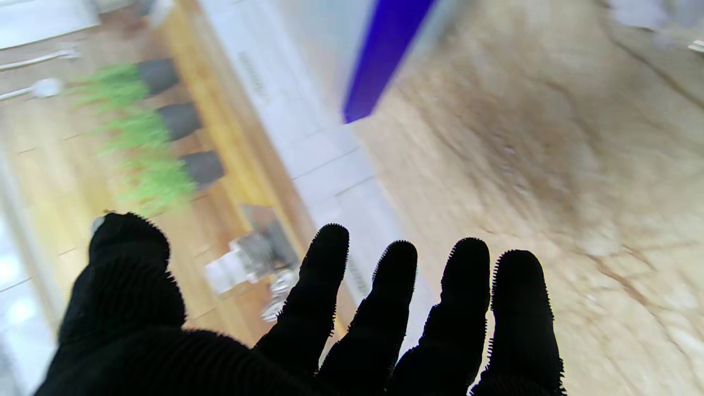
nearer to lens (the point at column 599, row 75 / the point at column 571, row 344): The point at column 599, row 75.
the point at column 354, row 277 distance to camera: 17.9 inches.
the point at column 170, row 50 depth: 18.3 inches.
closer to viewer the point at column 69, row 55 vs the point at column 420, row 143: The point at column 420, row 143.
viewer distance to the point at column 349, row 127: 18.4 inches.
